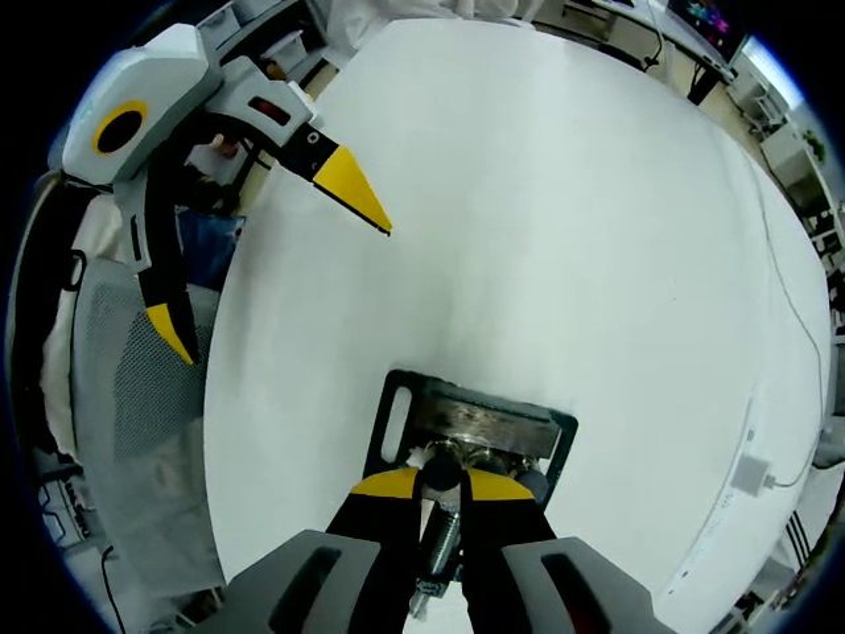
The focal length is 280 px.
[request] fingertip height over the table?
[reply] 58 millimeters
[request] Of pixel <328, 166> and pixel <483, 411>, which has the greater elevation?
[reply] pixel <328, 166>
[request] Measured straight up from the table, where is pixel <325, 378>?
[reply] 0 millimeters
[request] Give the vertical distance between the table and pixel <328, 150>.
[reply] 94 millimeters
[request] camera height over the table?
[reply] 186 millimeters
